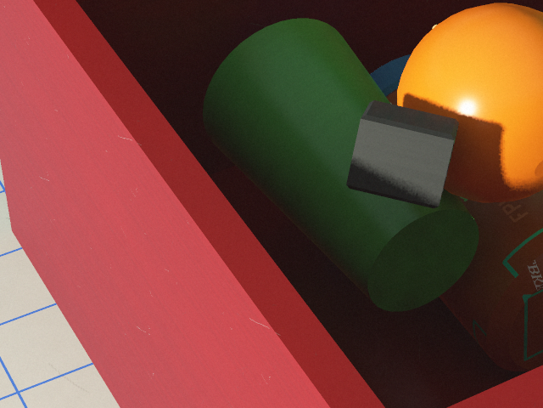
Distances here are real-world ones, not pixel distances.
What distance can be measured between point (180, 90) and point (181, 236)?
21.2cm

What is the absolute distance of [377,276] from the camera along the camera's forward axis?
60.6 cm

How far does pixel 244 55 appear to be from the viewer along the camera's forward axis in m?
0.66

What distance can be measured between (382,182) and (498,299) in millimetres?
97

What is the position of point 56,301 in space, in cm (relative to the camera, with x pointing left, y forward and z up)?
(8.9, 70.3, -4.0)

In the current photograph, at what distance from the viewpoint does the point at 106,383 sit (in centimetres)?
67.1

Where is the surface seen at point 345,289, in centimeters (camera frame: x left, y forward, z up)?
(-3.1, 70.4, -3.5)

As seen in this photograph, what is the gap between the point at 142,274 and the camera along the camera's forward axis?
56.6 cm

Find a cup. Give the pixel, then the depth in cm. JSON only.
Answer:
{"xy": [304, 158], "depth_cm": 62.7}

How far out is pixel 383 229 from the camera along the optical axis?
0.60m

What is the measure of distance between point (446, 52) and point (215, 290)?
135 mm

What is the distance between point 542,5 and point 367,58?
0.10m

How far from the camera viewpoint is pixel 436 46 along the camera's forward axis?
23.01 inches

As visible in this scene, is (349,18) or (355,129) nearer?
(355,129)

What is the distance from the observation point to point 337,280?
70.8cm

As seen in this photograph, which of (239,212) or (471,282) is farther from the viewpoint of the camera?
(239,212)

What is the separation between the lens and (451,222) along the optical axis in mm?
607

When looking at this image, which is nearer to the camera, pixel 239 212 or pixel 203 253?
pixel 203 253
